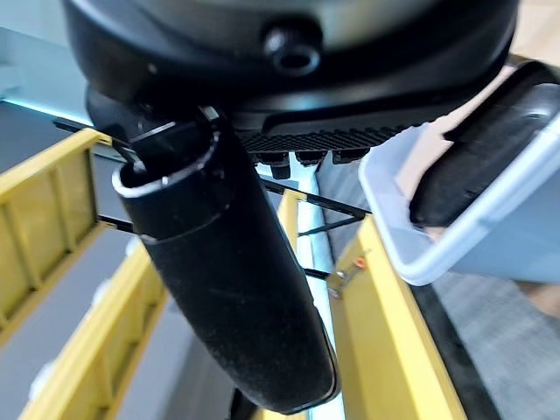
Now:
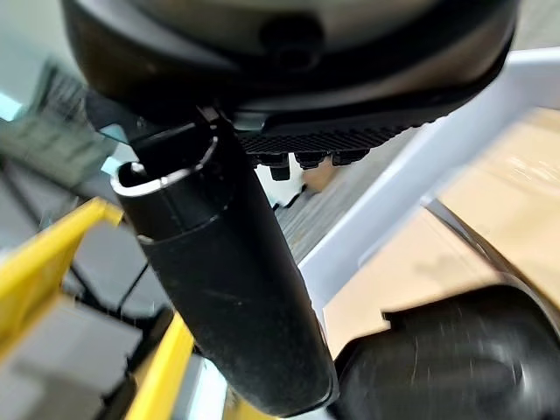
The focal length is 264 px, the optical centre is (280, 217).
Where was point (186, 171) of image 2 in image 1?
on the gripper
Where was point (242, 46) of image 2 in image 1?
on the gripper
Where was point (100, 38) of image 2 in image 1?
on the gripper
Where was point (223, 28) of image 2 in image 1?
on the gripper
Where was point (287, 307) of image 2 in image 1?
on the gripper
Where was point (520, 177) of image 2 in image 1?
out of view
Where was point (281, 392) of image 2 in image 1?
on the gripper
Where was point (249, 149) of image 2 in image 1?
on the gripper
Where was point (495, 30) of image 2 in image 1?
on the gripper
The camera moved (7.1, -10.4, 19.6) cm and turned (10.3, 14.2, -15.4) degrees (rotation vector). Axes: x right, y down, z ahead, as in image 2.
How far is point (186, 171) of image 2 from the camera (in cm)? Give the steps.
In image 1: it moves with the camera, so can't triangulate
Depth ≈ 5.4 cm
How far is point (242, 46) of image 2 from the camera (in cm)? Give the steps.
In image 1: it moves with the camera, so can't triangulate
Depth ≈ 4.5 cm
